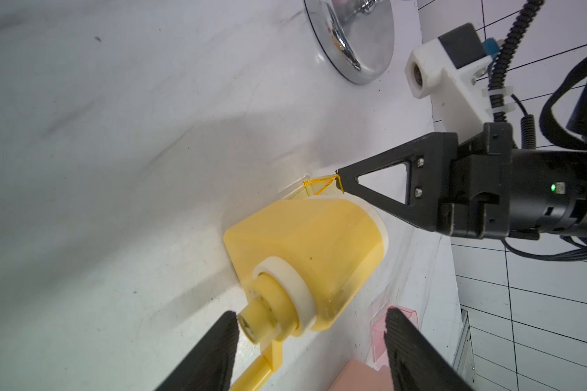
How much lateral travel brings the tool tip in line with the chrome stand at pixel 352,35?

Around 5.7 centimeters right.

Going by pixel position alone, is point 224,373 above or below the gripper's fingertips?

In the picture, point 224,373 is below the gripper's fingertips.

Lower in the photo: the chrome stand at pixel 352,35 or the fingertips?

In the photo, the fingertips appear lower than the chrome stand at pixel 352,35.

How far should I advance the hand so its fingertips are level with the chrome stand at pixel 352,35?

Roughly 21.4 centimeters ahead of the tips.

